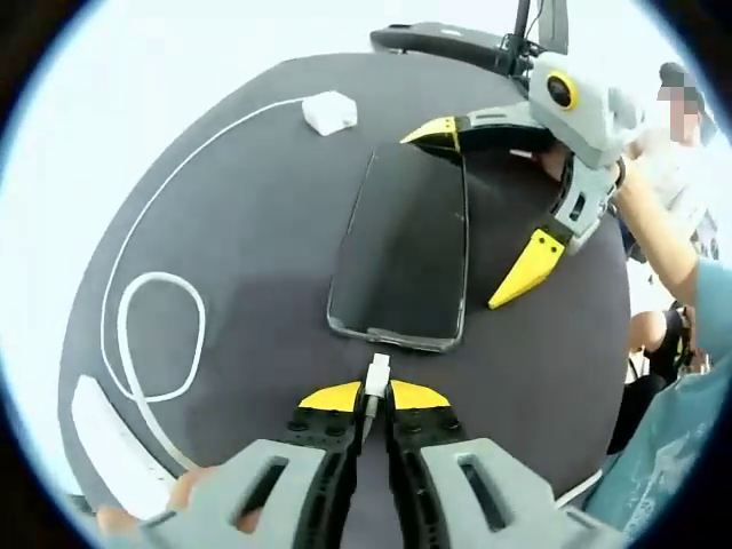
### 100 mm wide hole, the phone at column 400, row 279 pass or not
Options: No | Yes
Yes

